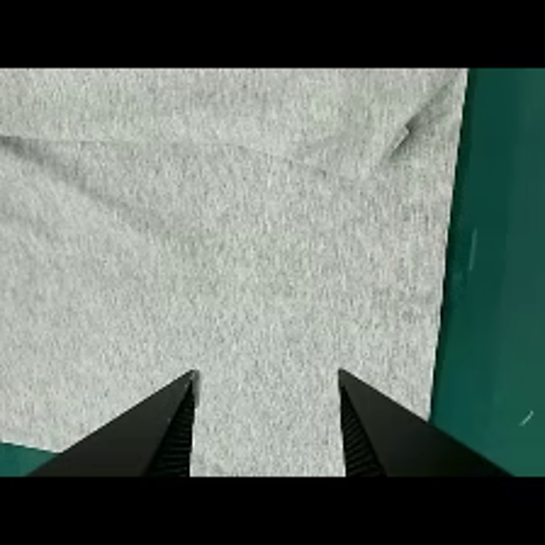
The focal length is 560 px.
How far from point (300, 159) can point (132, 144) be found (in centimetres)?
9.1

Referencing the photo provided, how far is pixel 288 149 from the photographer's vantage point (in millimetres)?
276

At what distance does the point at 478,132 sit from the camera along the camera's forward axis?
25.5 cm

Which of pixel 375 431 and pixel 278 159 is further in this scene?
pixel 278 159

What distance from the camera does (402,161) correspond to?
265mm

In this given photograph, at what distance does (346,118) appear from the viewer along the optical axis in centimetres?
26.4

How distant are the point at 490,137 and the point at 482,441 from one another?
154mm

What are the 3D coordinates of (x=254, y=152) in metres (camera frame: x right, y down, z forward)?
(0.009, -0.076, 0.282)

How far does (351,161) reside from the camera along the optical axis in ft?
0.882

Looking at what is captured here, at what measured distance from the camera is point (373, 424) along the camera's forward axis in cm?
12.8

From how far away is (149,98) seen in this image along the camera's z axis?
0.286m

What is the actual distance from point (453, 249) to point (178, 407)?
184mm

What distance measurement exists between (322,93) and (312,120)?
13 mm

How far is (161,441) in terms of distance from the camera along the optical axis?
128 millimetres

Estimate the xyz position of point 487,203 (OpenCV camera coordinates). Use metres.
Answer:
(0.117, -0.047, 0.261)

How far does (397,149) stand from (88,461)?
213mm

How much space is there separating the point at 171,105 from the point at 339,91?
3.33 inches

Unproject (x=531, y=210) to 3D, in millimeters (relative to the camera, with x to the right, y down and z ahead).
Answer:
(135, -42, 257)

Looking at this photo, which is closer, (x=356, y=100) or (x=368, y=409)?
(x=368, y=409)

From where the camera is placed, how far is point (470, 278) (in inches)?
10.70

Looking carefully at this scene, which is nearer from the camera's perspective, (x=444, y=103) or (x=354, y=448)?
(x=354, y=448)
